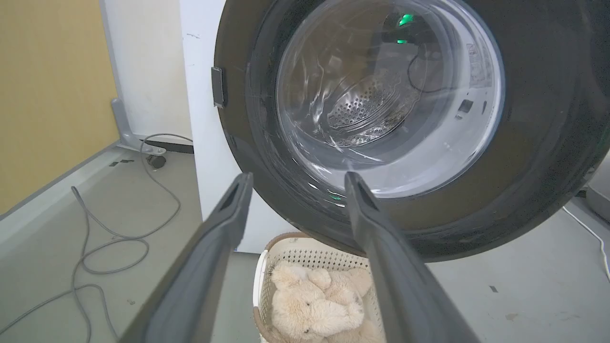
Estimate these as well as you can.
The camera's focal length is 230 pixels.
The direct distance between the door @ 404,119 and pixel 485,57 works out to 165 millimetres.
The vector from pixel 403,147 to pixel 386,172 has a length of 63 millimetres.
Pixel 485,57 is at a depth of 375 millimetres.
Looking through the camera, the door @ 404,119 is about 485 millimetres away.
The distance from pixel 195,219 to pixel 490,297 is 921 millimetres.
